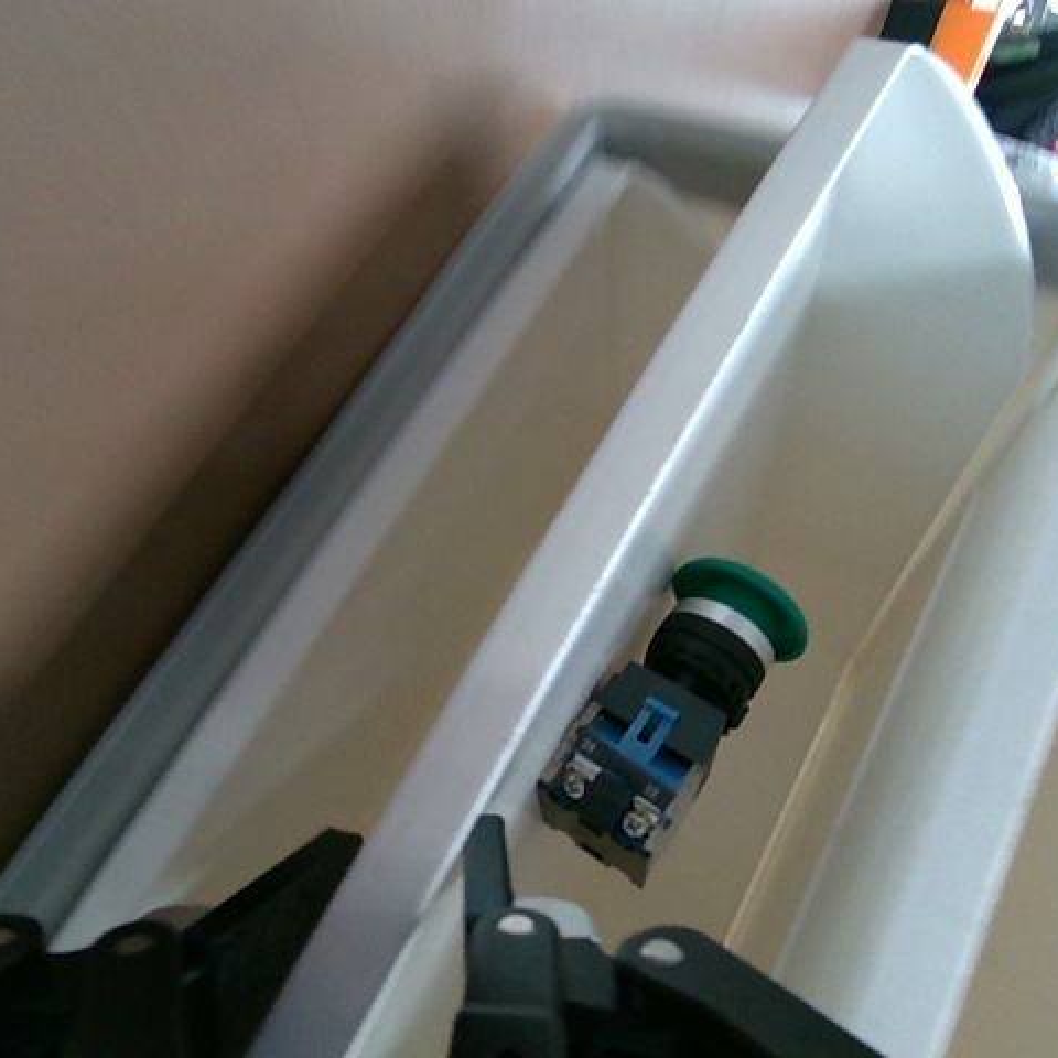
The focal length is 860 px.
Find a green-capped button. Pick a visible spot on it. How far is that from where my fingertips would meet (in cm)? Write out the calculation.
Where the fingertips would meet: at (405, 861), depth ≈ 16.4 cm
Green-capped button: at (724, 583), depth ≈ 22.5 cm
Ahead = object depth − fingertip depth = 22.5 − 16.4 = 6.1 cm
Right of the fingertips ≈ 8.0 cm
Down from the fingertips ≈ -5.1 cm
Total distance = √(ahead² + right² + down²) = √(6.1² + 8.0² + (-5.1)²) = 11.3 cm
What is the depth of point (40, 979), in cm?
10.5
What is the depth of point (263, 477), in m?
0.198
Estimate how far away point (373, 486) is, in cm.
20.1
